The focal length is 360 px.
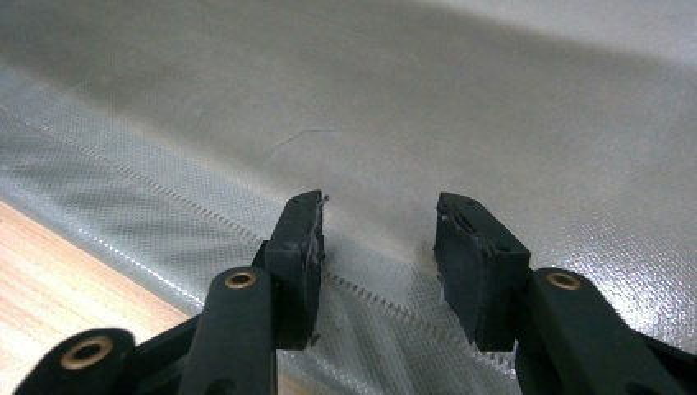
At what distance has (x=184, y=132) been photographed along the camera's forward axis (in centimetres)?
14.2

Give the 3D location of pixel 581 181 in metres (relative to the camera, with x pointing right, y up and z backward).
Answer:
(0.083, 0.005, -0.126)

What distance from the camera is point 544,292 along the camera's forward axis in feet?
0.20

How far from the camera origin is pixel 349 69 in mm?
160

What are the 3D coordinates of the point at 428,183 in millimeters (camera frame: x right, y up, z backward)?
(28, 5, -127)

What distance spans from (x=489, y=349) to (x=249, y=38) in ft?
0.55

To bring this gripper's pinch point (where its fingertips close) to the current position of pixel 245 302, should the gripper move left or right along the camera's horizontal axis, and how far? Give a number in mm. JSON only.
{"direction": "left", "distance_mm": 26}

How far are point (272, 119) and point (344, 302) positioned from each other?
8.5 cm

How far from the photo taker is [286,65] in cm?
16.2

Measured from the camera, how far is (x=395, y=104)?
0.15 metres

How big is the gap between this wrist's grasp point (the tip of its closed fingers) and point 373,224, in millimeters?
7

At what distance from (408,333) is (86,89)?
168mm

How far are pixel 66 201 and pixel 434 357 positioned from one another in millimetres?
132

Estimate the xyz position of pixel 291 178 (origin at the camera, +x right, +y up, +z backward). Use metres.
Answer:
(-0.020, 0.007, -0.129)

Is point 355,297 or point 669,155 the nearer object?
point 355,297

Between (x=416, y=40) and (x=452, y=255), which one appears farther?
(x=416, y=40)

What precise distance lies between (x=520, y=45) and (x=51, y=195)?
0.672 feet

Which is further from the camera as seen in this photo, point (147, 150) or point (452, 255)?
point (147, 150)

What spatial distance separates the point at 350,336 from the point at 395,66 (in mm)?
121

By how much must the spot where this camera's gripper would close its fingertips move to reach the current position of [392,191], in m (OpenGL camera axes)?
(0.007, 0.008, -0.013)

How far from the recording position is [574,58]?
162 mm

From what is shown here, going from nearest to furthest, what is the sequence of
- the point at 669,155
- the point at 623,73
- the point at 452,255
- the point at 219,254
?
the point at 452,255 → the point at 219,254 → the point at 669,155 → the point at 623,73

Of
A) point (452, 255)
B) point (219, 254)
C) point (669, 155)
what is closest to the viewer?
point (452, 255)

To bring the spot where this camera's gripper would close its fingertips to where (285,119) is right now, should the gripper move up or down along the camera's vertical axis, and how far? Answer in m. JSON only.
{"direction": "up", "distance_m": 0.038}

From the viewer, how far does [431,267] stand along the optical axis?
9.5 centimetres

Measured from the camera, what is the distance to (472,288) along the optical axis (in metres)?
0.07

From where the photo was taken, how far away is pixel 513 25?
17.7 cm
